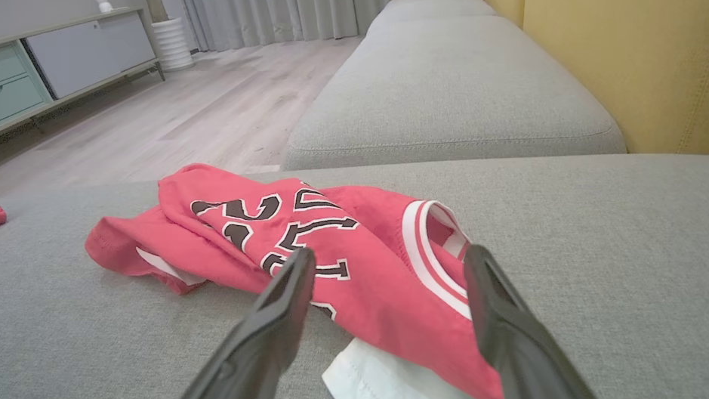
estimated depth of the jersey @ [368, 258]:
20cm
3D dist the surface at [198, 41] to the jersey @ [368, 258]:
417cm
depth at the surface at [263, 250]:
24cm
more remote of the surface at [198, 41] and the surface at [647, 395]:
The surface at [198, 41]
spatial distance the surface at [17, 10] to the surface at [647, 395]:
311cm
depth reading for the surface at [220, 74]:
281cm
